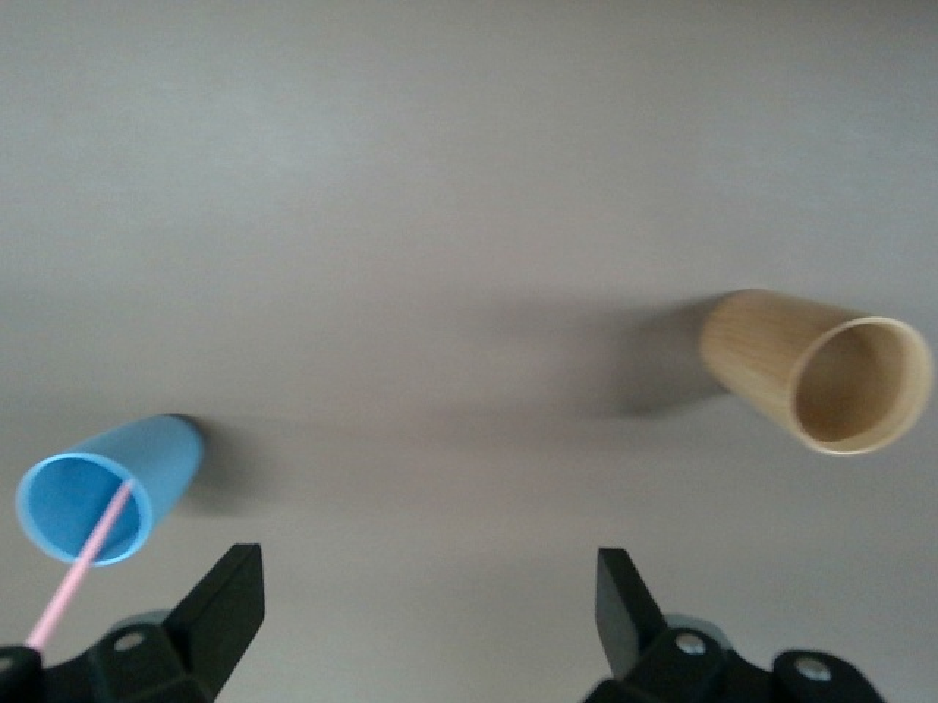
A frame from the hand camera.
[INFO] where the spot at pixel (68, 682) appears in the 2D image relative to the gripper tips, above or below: below
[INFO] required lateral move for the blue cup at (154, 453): left
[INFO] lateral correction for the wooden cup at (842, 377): right
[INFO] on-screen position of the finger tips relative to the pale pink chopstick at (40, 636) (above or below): above
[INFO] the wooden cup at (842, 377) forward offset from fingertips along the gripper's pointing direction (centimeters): 21.3
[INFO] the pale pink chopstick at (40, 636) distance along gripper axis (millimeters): 131
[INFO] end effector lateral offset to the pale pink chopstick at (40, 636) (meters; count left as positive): 0.221
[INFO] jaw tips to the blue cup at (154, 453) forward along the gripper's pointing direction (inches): 8.7
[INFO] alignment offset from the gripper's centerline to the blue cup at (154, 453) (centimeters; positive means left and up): [20.5, -3.4]
